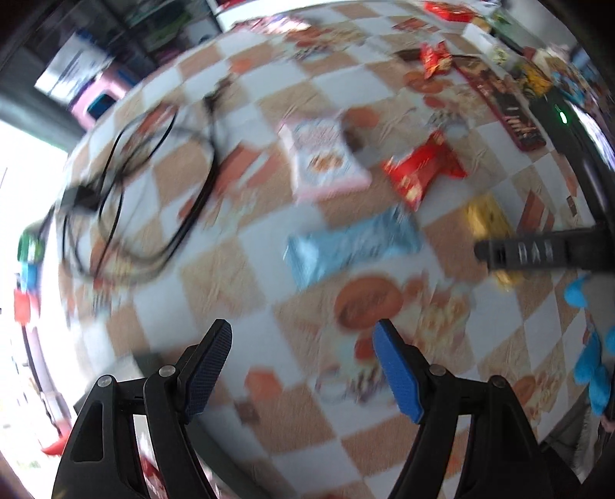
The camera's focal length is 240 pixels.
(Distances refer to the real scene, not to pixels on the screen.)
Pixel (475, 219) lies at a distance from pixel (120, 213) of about 42.8 centimetres.
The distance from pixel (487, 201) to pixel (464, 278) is 9.4 centimetres.
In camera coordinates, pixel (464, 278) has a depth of 19.7 centimetres.
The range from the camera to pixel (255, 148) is 23.6 centimetres.
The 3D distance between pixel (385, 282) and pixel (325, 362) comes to 9.0 centimetres.
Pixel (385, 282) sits 20.4 centimetres from the camera.
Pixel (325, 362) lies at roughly 19.7 centimetres from the camera.
